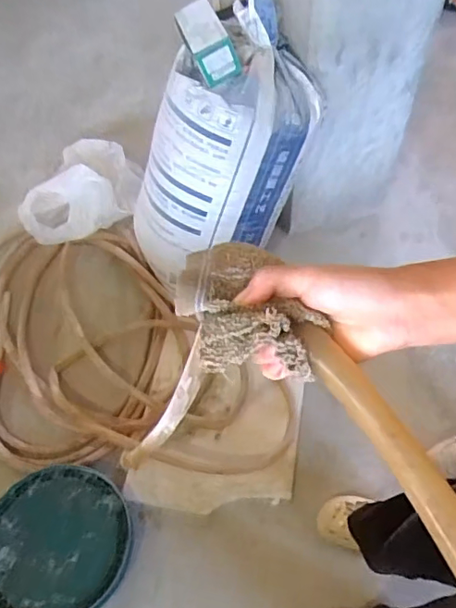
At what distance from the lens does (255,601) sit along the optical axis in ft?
3.57

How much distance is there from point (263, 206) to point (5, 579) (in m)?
0.95

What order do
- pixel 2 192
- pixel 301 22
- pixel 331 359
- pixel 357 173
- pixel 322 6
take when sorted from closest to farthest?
pixel 331 359
pixel 322 6
pixel 301 22
pixel 357 173
pixel 2 192

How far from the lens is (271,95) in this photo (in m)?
1.14

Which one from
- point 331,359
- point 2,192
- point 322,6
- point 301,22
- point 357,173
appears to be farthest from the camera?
point 2,192

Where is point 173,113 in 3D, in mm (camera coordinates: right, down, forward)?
(-115, -403, 1175)

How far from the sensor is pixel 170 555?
1.12m

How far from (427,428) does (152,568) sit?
29.58 inches

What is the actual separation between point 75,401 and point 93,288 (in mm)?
347

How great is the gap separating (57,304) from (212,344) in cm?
125.7

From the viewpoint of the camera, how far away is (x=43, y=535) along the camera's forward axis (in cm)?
110.1

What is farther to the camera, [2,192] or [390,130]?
[2,192]

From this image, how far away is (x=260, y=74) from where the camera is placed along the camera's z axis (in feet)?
3.70

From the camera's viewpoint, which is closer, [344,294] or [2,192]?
[344,294]

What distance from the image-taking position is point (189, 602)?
1076mm

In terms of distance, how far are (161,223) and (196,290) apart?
39.21 inches

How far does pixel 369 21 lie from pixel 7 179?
4.467 feet

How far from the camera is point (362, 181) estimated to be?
159.6 centimetres

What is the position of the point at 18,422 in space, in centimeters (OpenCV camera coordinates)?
(-49.9, 28.3, 131.2)

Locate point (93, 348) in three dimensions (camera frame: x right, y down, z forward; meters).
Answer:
(-0.336, 0.112, 1.380)

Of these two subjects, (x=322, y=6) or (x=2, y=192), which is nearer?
(x=322, y=6)

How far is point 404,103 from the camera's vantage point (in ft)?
4.18

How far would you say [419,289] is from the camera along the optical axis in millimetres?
327
